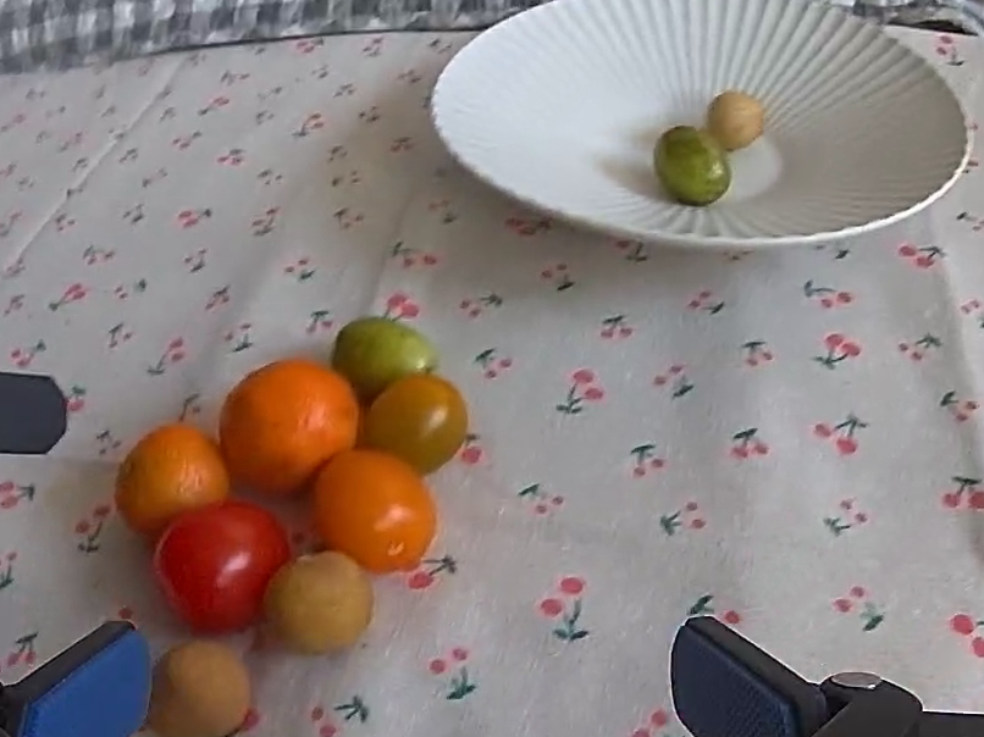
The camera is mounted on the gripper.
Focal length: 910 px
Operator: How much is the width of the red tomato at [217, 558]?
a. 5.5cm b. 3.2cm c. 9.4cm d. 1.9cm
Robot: b
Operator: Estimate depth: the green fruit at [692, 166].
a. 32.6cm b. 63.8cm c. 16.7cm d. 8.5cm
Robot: a
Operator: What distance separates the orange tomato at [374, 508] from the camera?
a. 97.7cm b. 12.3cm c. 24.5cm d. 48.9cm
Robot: c
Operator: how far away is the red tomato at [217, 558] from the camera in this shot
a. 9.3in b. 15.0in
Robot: a
